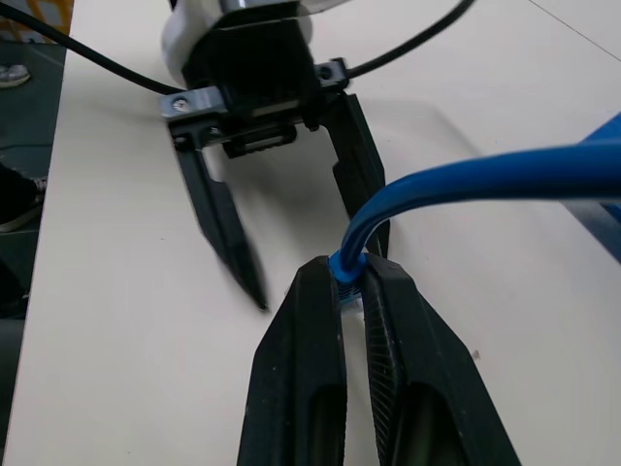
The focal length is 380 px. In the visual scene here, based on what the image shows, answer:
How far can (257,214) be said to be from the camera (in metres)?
0.182

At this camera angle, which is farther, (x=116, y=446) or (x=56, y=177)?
(x=56, y=177)

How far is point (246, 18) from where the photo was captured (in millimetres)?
119

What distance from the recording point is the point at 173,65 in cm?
14.8

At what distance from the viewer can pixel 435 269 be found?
0.166 meters

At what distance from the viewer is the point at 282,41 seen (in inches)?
5.25

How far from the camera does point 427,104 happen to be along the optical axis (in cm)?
23.4

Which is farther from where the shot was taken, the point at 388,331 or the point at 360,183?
the point at 360,183

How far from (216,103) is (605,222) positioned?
190mm

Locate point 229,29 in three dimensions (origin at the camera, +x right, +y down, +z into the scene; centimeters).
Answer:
(-2.5, -6.8, 12.6)

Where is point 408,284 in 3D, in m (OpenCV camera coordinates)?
(0.021, 0.010, 0.077)

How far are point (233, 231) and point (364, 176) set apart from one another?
0.058 m

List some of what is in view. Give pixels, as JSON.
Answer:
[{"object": "blue cable", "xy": [465, 179]}]

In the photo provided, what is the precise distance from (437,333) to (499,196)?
0.094 feet

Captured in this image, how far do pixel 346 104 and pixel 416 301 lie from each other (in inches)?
4.36

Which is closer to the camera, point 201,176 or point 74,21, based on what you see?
point 201,176

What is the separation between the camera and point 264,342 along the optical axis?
0.225 ft

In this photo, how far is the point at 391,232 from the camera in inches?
6.87
